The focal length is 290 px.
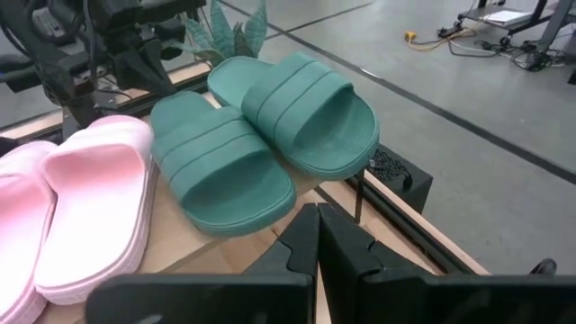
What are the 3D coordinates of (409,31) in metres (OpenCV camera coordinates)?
(1.208, -1.299, 2.892)

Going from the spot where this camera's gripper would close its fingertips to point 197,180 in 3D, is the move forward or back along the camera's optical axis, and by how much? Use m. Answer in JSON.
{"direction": "forward", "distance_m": 0.152}

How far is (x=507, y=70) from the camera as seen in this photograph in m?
2.231

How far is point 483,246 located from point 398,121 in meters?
0.937

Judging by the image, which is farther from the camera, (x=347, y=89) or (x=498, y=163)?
(x=498, y=163)

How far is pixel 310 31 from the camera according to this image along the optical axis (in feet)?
10.424

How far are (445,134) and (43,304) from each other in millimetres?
1970

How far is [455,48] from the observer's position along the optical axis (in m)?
2.560

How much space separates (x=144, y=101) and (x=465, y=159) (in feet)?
5.331

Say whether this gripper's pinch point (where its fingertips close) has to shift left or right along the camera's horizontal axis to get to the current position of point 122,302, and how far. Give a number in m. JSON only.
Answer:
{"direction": "left", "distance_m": 0.031}

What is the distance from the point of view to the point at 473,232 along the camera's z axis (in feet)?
4.293

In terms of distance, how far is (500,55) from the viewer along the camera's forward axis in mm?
2403

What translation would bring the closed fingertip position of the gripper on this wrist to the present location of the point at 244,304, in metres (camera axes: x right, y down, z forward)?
(-0.016, -0.001, -0.073)

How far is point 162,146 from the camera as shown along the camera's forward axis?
0.942 feet

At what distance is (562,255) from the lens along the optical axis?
119.9 cm

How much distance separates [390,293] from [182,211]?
276mm

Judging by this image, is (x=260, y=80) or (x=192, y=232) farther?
(x=260, y=80)

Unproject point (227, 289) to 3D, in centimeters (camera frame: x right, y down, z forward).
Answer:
(-0.7, 1.5, 3.5)

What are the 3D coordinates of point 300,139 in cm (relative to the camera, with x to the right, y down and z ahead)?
(1.1, -2.3, 28.0)

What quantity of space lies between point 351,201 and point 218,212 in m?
0.264

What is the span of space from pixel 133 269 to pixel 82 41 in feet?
1.065

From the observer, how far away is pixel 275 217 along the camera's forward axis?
9.96 inches

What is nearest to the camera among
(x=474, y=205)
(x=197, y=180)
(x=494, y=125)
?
(x=197, y=180)

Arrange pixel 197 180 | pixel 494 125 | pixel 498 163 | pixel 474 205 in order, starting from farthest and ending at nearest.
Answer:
pixel 494 125 → pixel 498 163 → pixel 474 205 → pixel 197 180

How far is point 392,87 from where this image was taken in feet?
7.315

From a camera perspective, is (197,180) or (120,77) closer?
(197,180)

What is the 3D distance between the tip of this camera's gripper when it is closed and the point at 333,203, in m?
0.365
